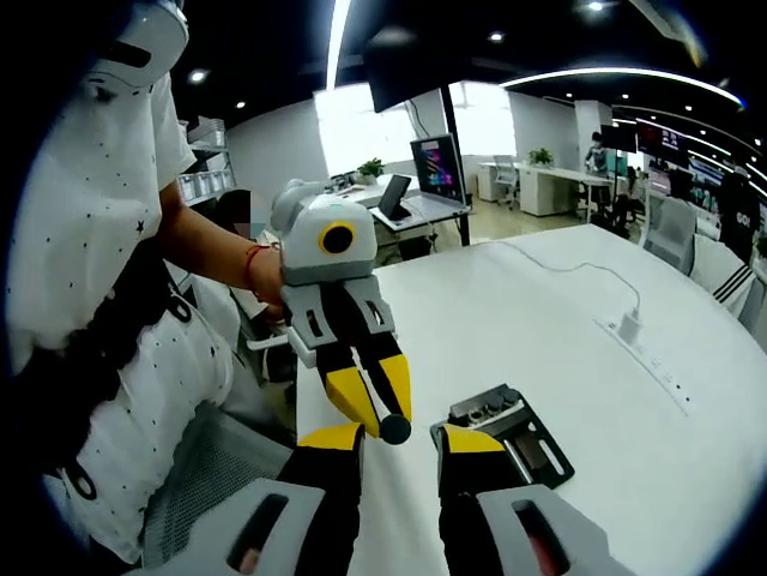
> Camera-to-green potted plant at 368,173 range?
2790 millimetres
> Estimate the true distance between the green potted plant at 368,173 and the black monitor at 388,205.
2351 millimetres
